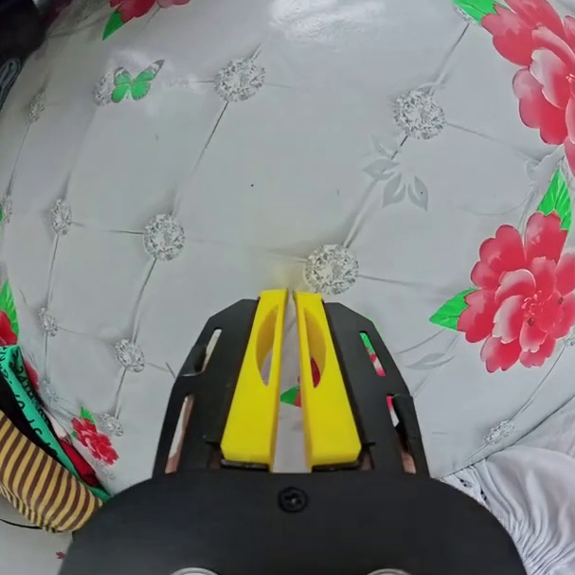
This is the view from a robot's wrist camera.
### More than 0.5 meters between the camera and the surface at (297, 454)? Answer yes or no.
no

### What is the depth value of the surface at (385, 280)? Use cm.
19.7

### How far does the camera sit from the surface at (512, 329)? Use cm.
19.0

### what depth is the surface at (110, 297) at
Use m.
0.235

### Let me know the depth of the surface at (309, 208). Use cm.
19.2

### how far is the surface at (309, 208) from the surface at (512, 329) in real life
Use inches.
8.4

